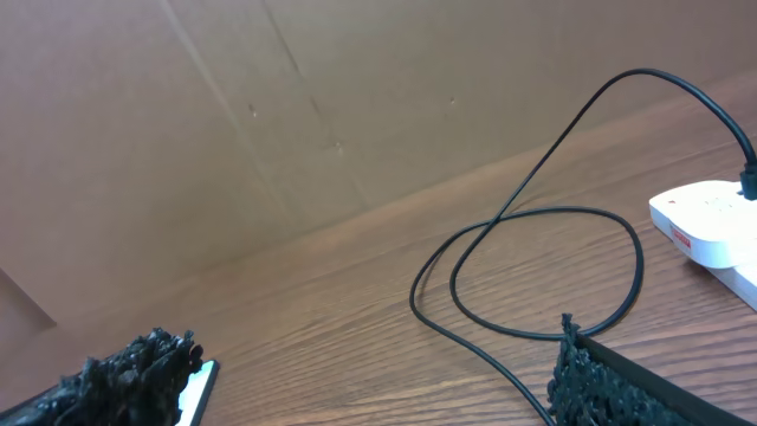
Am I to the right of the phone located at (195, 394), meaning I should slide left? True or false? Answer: True
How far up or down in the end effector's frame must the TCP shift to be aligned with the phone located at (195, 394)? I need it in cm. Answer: The gripper should go 28.4 cm down.
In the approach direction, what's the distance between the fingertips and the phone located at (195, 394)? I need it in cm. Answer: The phone located at (195, 394): 22.2 cm.
